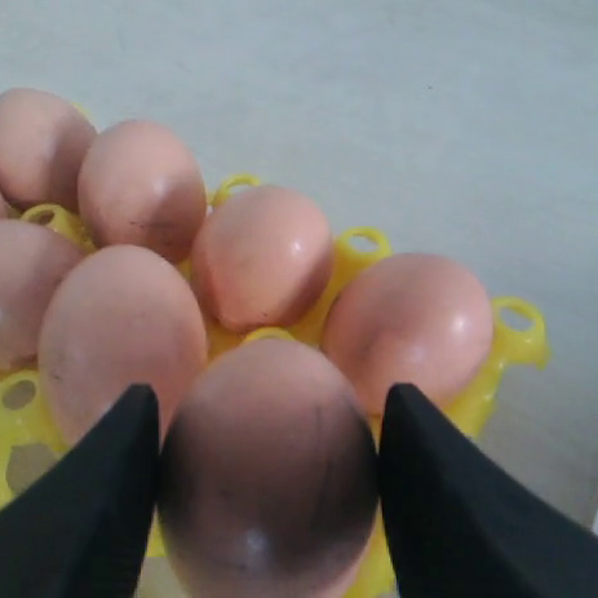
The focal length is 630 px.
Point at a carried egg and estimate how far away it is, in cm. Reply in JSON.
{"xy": [268, 496], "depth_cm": 9.6}
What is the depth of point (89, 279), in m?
0.164
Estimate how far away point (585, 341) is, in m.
0.215
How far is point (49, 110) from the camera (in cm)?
22.1
